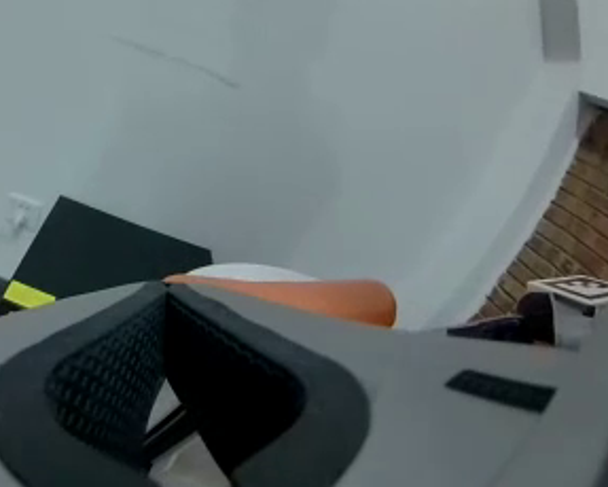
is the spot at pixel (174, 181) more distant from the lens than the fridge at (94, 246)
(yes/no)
Yes
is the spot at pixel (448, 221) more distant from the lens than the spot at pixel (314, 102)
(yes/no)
Yes
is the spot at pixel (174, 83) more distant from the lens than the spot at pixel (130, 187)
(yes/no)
No
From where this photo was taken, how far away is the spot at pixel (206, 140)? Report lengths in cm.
Maybe 67.4 cm.
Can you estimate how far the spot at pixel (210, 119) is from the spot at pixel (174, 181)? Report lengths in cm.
Just about 17.4 cm.
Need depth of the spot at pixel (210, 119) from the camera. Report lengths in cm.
64.8 cm or so.
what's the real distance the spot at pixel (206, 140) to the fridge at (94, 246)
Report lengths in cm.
About 34.4 cm, straight-line.
